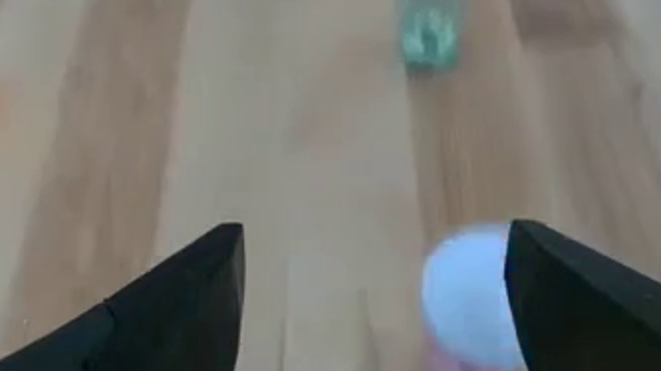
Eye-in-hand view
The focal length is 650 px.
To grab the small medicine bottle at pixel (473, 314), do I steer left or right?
To center on the small medicine bottle at pixel (473, 314), the arm must translate right.

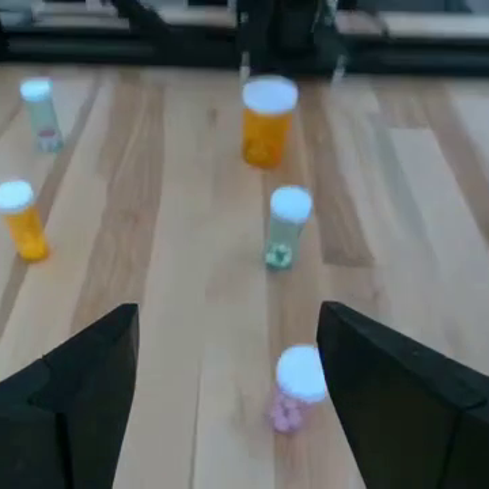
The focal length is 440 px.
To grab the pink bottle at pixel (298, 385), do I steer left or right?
To center on the pink bottle at pixel (298, 385), the arm must translate right.

